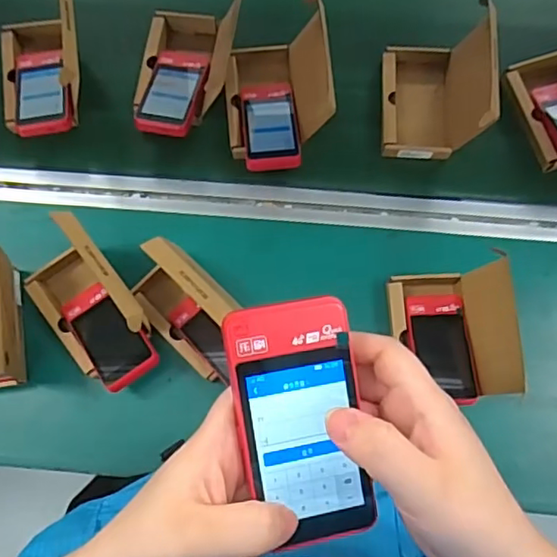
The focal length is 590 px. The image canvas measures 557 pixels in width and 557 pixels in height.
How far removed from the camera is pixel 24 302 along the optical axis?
2.184ft

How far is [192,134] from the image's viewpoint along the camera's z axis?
73.9 centimetres

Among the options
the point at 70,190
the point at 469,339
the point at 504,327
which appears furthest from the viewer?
the point at 70,190

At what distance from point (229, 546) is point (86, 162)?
59.9 cm

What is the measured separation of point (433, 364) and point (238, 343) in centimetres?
50.9

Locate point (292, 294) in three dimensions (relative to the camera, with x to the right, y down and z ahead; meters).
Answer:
(0.016, 0.019, 0.693)

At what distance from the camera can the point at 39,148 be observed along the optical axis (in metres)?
0.735

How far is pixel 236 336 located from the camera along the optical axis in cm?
28.4

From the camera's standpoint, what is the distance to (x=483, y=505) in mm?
259

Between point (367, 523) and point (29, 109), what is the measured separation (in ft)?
2.071

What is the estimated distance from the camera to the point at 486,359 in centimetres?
60.7

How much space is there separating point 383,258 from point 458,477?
45.1cm

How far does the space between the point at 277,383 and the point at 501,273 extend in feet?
1.230

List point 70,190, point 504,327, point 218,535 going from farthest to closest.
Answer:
1. point 70,190
2. point 504,327
3. point 218,535

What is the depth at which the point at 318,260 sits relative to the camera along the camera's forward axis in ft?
2.290

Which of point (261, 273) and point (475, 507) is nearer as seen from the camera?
point (475, 507)

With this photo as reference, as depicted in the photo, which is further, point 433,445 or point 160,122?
point 160,122

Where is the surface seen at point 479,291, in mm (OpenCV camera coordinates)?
(212, 14, 625)

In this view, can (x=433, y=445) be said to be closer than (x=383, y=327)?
Yes

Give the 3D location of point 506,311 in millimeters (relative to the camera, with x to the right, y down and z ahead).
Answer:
(222, 32, 576)

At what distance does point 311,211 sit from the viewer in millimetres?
724

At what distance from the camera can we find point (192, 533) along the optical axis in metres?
0.252

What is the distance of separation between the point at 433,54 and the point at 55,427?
0.664 meters
